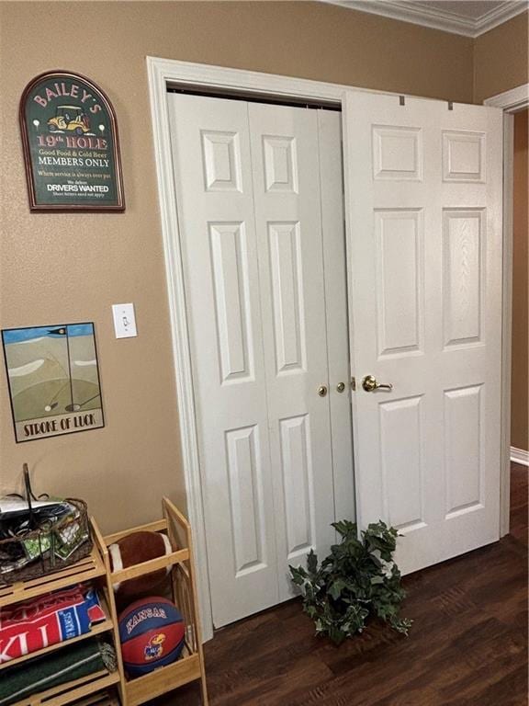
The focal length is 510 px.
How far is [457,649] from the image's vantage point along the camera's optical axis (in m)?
1.87

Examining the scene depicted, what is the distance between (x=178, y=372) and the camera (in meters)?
1.85

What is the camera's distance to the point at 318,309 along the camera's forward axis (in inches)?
83.2

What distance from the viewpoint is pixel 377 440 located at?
218 cm

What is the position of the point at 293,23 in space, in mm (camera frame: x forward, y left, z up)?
(1923, -110, 1249)

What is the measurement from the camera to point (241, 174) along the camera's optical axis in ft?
6.18

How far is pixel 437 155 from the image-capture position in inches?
84.9

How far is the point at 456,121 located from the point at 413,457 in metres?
1.47

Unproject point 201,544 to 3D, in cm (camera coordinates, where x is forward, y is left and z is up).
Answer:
(196, 24, -74)

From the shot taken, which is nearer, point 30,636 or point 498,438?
point 30,636

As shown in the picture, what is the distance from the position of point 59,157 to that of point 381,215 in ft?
4.02

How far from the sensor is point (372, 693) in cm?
171

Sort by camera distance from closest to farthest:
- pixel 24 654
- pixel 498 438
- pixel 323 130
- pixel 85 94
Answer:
pixel 24 654
pixel 85 94
pixel 323 130
pixel 498 438

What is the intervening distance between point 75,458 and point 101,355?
0.36 m

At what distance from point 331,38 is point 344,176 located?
55 centimetres

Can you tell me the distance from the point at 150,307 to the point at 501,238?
1660mm

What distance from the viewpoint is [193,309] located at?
6.12 ft

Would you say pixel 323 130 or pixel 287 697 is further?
pixel 323 130

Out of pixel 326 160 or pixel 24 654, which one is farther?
pixel 326 160

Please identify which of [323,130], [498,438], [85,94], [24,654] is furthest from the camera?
[498,438]

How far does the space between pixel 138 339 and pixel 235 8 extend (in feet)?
4.05

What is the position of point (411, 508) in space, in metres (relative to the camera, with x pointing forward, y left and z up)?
(2.29, -0.67, -0.70)

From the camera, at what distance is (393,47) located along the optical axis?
7.02ft
